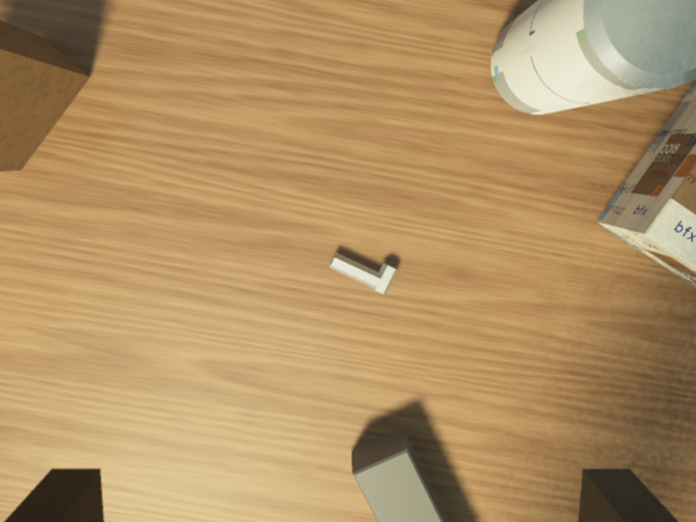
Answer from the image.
Prompt: I want to know how far the can near (602, 47) is from the camera.
Options: 0.195 m | 0.094 m
Response: 0.195 m

Prompt: the depth at the point at (268, 504)?
Options: 0.691 m | 0.194 m | 1.302 m | 0.366 m
Response: 0.366 m

Prompt: What depth does the camera see the point at (332, 203) at?
Options: 1.379 m | 0.335 m | 2.798 m | 0.679 m
Response: 0.335 m

